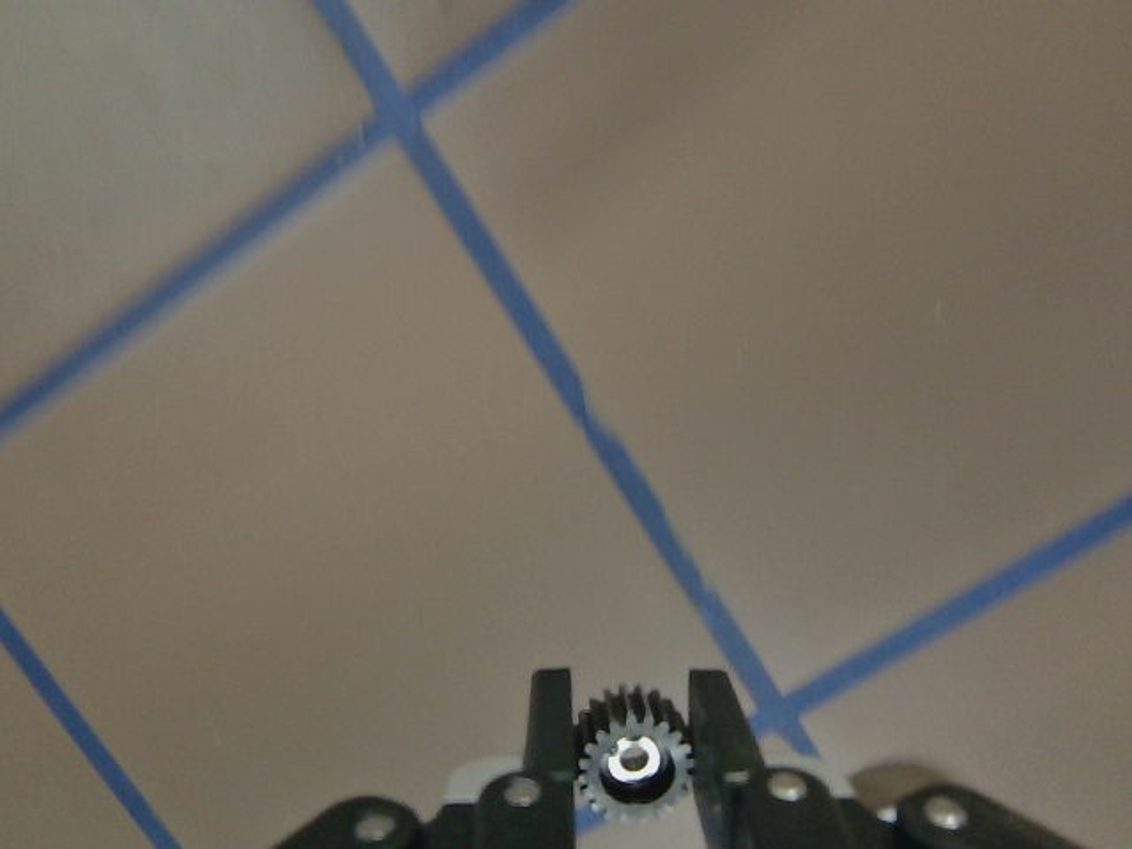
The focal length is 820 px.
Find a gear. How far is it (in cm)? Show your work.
Position in the image: (634, 764)
Edges: (581, 754), (690, 754)
Span in the image = 690 - 581 = 109 px
True span ≈ 1.7 cm
Distance = focal length * true span / span in the image = 820 * 1.7 / 109 = 12.8 cm
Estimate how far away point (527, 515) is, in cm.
29.4
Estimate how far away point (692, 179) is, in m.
0.269
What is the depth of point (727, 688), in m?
0.144
